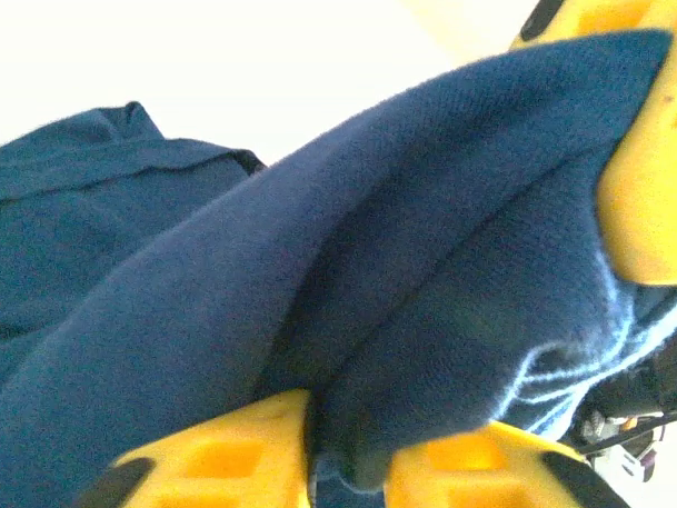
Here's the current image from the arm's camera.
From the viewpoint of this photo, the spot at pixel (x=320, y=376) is 0.080 meters away.
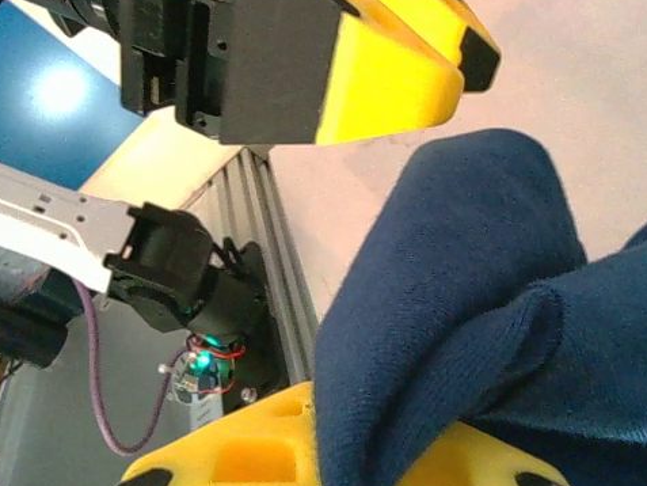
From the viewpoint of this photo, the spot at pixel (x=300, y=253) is 0.528 meters away.
